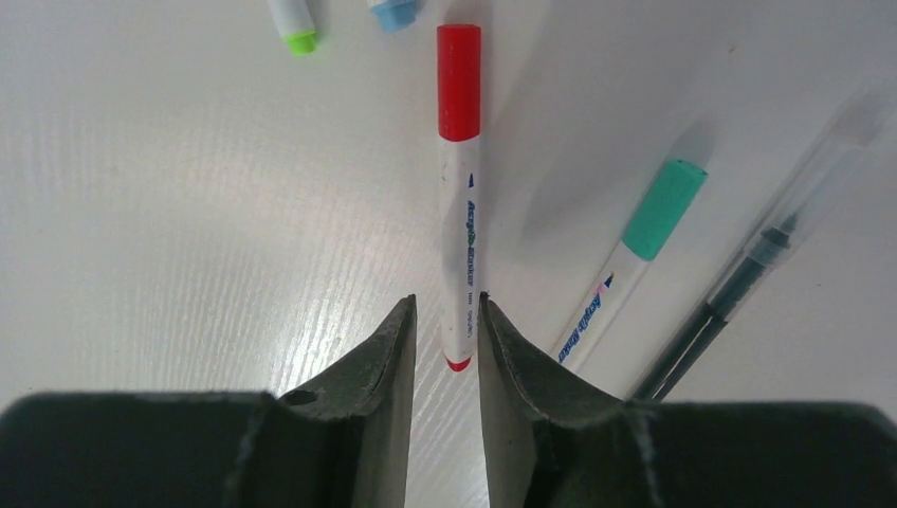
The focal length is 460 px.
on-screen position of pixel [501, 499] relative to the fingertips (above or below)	below
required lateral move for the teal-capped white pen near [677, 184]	right
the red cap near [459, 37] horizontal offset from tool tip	right by 4 millimetres
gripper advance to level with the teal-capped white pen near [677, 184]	21 millimetres
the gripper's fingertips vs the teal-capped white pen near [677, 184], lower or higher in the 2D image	lower
